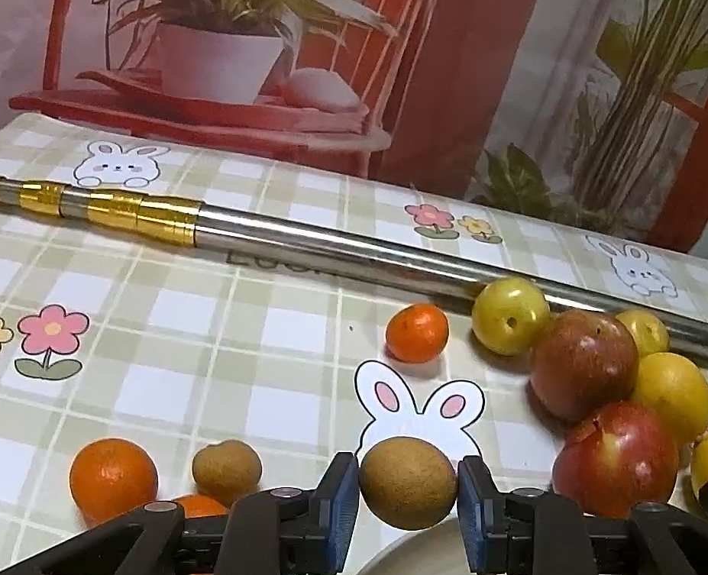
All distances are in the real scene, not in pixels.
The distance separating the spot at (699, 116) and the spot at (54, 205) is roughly 74.7 centimetres.
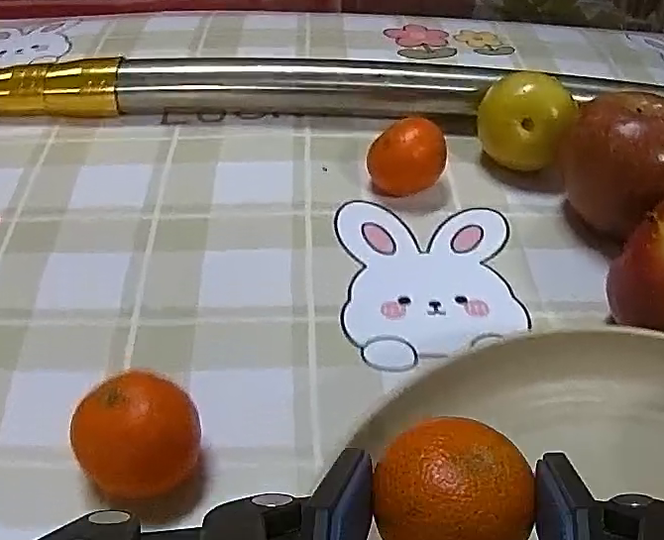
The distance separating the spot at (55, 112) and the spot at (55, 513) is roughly 22.9 centimetres.
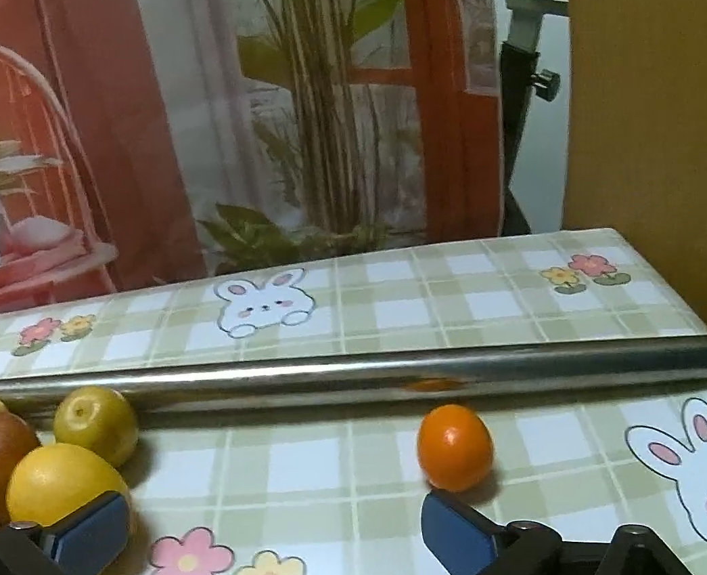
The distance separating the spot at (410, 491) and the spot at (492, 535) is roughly 13.7 centimetres.
